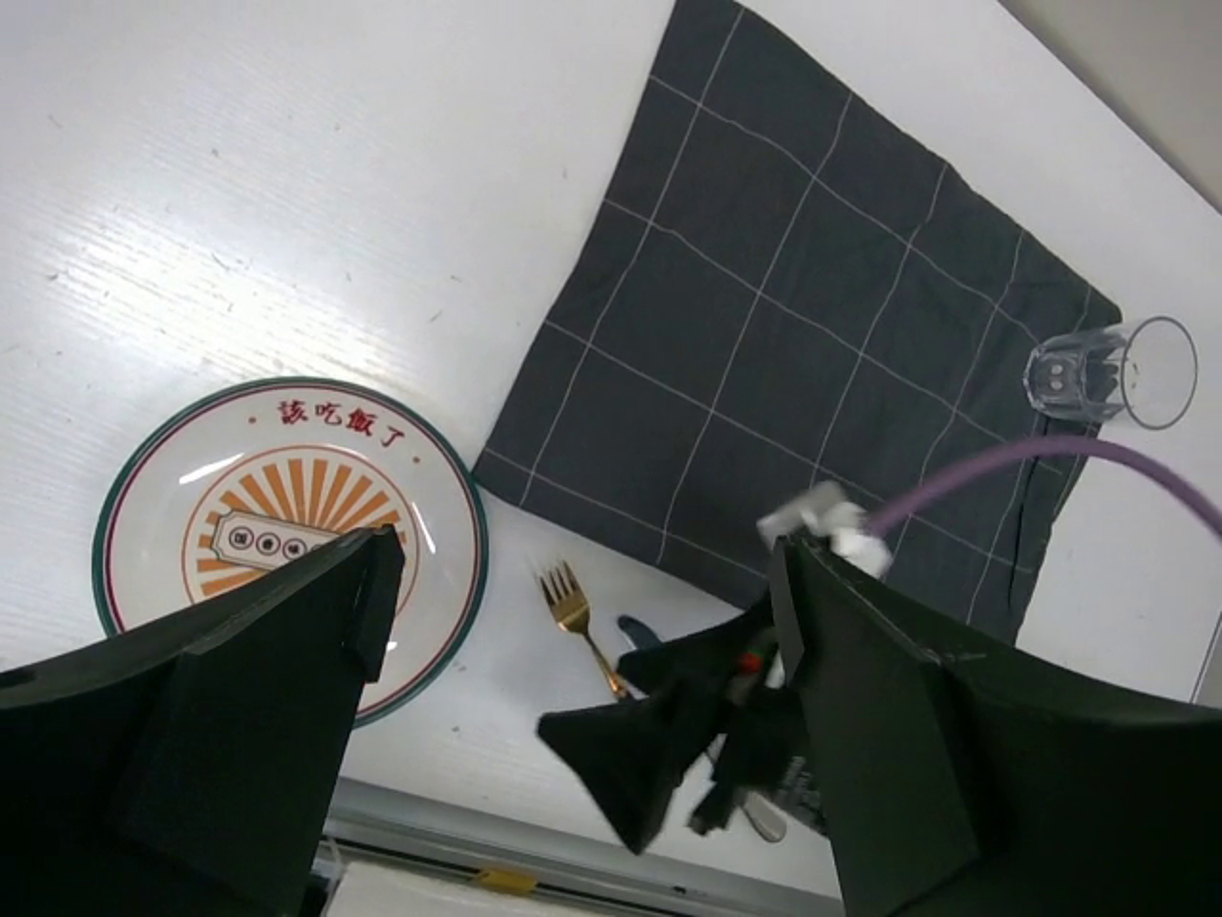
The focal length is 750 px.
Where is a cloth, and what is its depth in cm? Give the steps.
Position in the image: (795, 306)
Opposite edges: (713, 592), (916, 143)
Apparent size = √((916 − 713)² + (592 − 143)²) = 493 px
Physical size ≈ 36.0 cm
Distance = focal length × physical size ÷ apparent size = 750 × 36.0 ÷ 493 = 54.8 cm
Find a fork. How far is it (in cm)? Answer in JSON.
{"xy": [566, 600], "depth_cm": 48.2}
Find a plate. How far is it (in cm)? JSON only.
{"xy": [273, 467], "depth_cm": 41.2}
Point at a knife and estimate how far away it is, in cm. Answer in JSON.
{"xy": [774, 831], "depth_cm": 55.6}
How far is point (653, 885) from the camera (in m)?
0.53
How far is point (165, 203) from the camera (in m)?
0.39
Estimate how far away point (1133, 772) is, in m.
0.05
